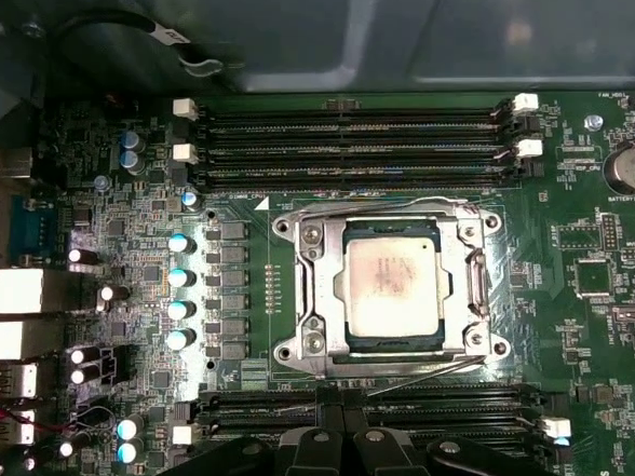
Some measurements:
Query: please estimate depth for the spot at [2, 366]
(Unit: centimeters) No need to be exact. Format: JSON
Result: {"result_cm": 17}
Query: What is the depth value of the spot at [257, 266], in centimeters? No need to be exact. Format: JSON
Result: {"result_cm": 19}
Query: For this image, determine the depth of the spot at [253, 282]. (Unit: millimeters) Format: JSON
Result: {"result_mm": 189}
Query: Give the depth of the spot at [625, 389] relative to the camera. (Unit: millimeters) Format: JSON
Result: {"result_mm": 186}
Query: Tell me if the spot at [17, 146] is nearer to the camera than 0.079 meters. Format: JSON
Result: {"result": false}
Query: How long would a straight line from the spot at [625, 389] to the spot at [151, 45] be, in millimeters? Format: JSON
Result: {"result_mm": 246}
